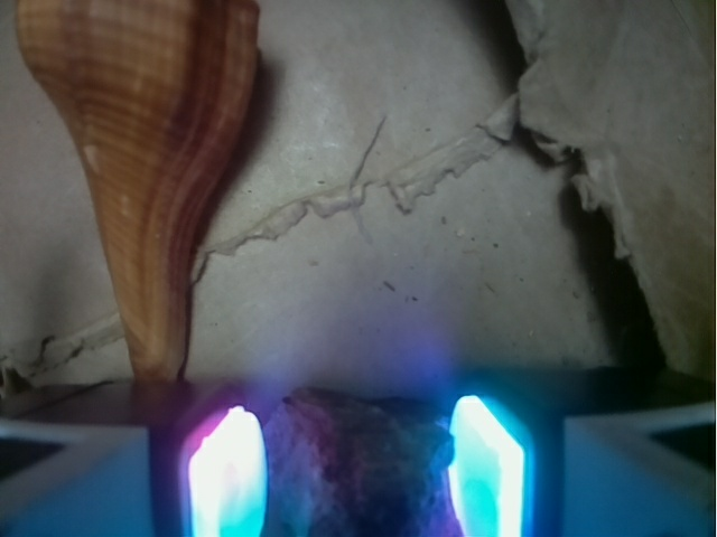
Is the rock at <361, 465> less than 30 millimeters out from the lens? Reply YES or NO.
NO

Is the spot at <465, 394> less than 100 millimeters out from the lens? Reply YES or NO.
YES

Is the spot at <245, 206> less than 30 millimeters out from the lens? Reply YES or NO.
NO

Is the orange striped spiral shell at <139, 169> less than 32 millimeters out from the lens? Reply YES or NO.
NO

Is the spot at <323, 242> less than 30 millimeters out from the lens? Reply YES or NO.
NO

